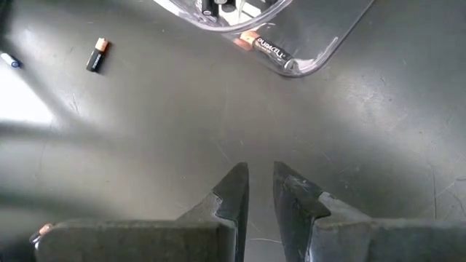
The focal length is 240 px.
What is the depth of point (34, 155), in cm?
35.0
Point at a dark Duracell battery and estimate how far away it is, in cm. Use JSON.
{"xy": [96, 58], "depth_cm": 29.5}
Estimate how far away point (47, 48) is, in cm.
35.6
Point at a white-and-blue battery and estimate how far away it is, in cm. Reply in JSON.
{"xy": [9, 59], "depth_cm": 38.4}
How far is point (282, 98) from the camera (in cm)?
18.8
